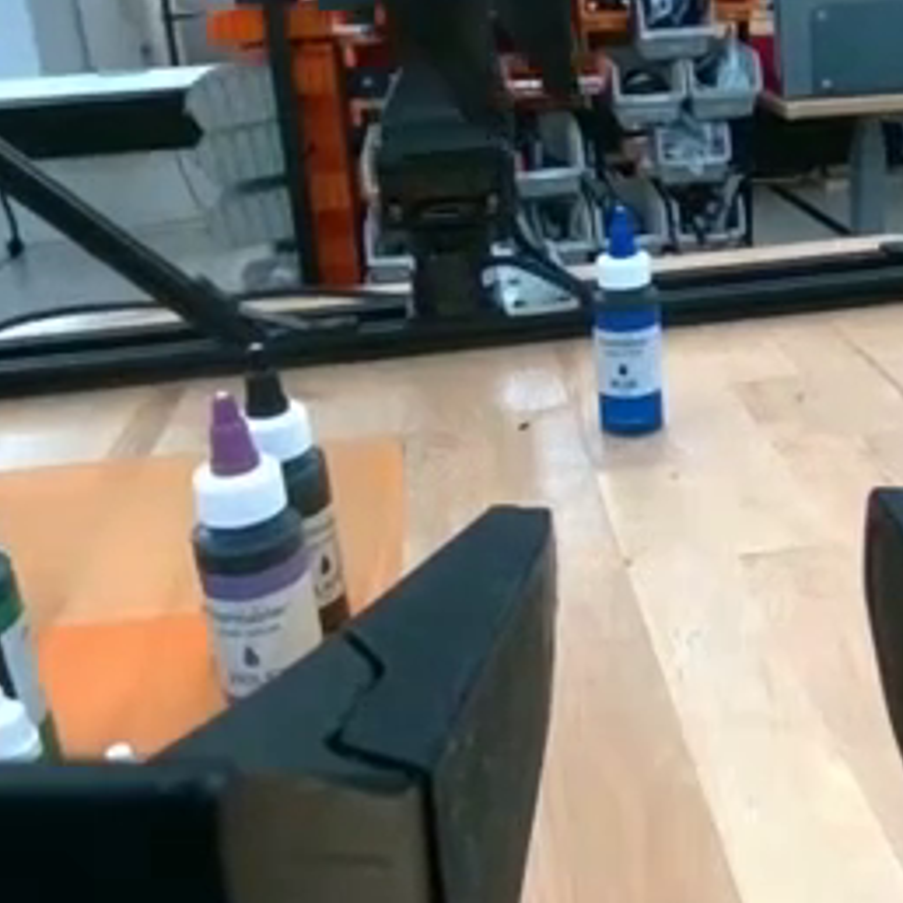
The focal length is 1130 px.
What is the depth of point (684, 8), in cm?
216.6
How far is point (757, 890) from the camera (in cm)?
29.8
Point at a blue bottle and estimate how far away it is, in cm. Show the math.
Location: (624, 351)
Edge pixels: (623, 208), (631, 435)
Size in the image = √((631 - 623)² + (435 - 208)²) = 227 px
True size ≈ 11.8 cm
Distance from the camera = focal length · true size / size in the image = 1130 · 11.8 / 227 = 58.7 cm
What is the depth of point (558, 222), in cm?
235.1
